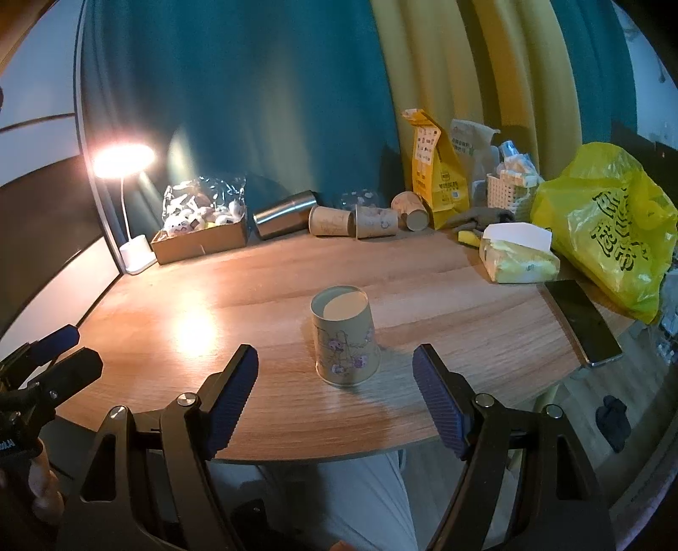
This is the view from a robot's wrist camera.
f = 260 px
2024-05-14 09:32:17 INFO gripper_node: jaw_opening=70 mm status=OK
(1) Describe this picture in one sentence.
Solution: Two black gripper jaws face a paper cup standing on a wooden table, with a lit lamp, more cups, bags and other household items around the table's far edge and curtains behind.
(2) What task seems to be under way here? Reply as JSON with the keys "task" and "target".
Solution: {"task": "reaching to grasp a cup", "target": "upright paper cup on the table"}
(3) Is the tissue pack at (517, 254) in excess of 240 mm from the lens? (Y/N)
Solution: Y
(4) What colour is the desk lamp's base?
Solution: White
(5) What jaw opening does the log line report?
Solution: 70 mm
